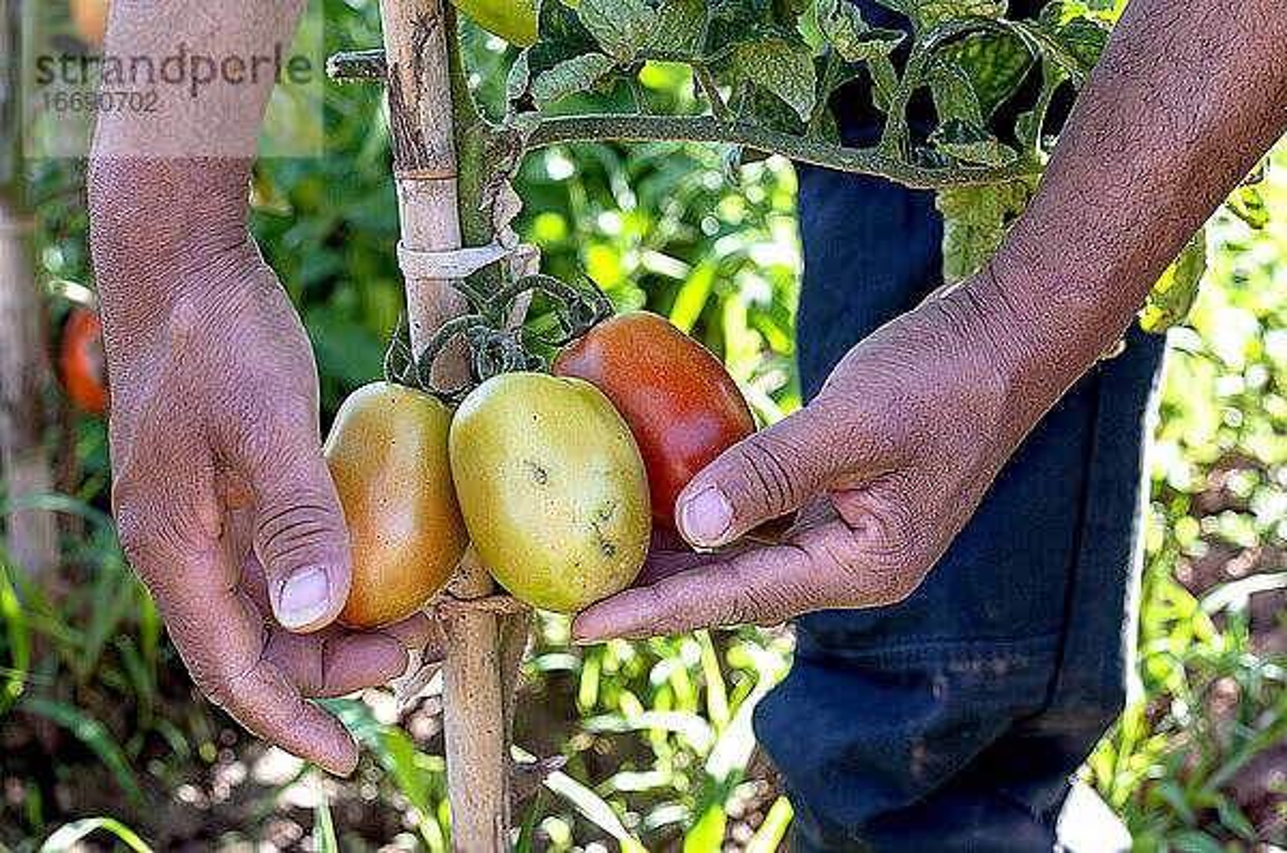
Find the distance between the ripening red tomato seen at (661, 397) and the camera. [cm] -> 64 cm
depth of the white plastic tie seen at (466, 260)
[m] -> 0.65 m
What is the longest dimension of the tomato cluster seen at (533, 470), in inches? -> 4 in
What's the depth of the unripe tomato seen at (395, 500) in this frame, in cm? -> 61 cm
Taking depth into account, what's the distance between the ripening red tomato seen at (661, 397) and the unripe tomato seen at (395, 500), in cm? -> 9 cm
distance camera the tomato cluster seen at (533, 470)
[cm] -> 60 cm
